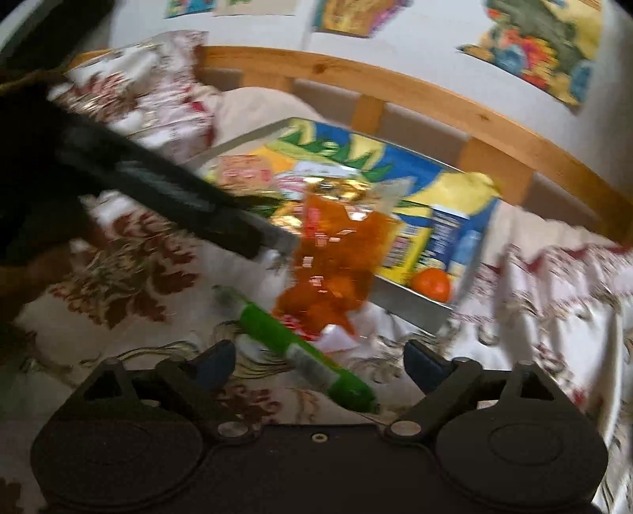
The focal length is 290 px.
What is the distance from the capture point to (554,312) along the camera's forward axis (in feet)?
0.683

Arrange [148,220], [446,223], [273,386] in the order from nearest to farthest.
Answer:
[273,386] → [148,220] → [446,223]

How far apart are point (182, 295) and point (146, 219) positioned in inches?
4.92

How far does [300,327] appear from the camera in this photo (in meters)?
0.214

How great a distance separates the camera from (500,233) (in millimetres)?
298

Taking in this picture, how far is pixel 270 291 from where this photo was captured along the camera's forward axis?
0.772 feet

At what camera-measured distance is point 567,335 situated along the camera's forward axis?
182 millimetres

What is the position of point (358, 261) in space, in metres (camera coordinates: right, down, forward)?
(0.027, -0.008, 0.210)

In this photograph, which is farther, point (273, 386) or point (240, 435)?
point (273, 386)

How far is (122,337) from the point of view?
172 millimetres

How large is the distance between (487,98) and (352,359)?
18.83 inches

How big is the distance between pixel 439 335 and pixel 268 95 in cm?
49.2

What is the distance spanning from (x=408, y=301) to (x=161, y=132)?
40.6 centimetres

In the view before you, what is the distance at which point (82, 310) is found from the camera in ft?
0.580

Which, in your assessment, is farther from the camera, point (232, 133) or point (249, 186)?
point (232, 133)

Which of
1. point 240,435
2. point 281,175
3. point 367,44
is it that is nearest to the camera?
point 240,435

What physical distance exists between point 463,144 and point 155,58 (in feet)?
1.891

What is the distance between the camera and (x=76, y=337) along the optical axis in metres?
0.152

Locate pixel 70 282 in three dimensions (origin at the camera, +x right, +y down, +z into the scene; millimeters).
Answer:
(-219, 9, 190)

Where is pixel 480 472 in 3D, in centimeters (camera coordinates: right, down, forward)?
(2.9, 3.6, 3.8)

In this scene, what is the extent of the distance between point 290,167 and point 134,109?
32.5 centimetres

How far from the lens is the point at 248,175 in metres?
0.312

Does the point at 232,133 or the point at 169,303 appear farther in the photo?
the point at 232,133
